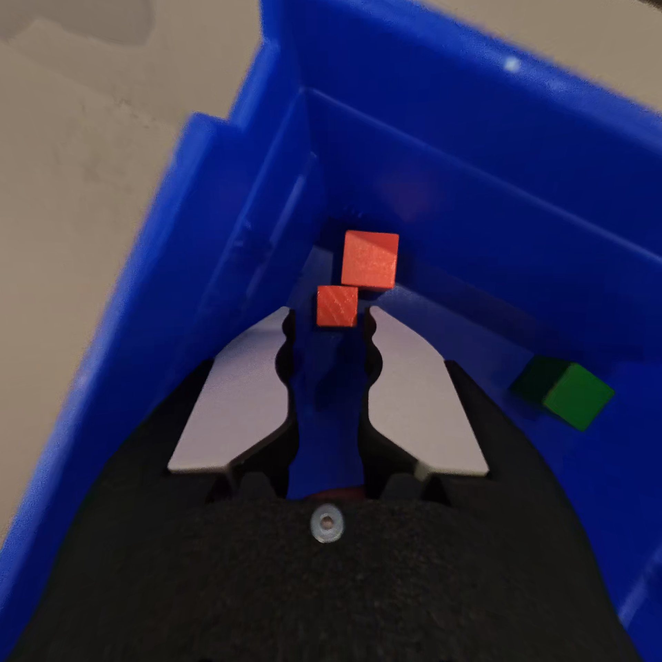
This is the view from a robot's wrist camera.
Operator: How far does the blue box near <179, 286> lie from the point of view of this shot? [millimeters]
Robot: The blue box near <179, 286> lies at roughly 72 millimeters from the camera.
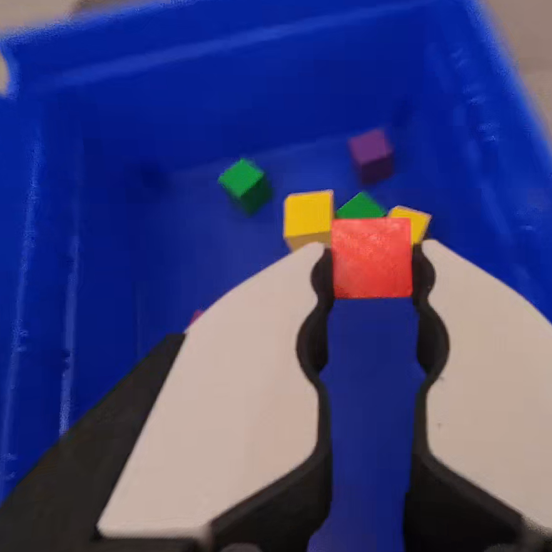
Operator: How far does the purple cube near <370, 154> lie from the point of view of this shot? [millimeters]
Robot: The purple cube near <370, 154> lies at roughly 280 millimeters from the camera.
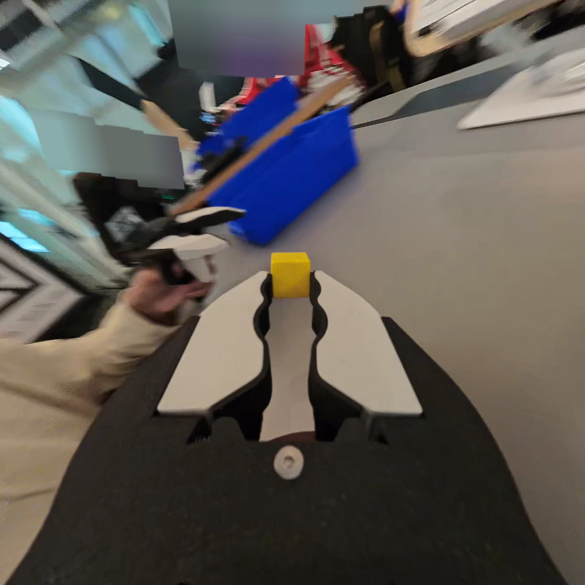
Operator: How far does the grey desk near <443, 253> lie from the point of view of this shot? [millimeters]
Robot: The grey desk near <443, 253> lies at roughly 239 millimeters from the camera.
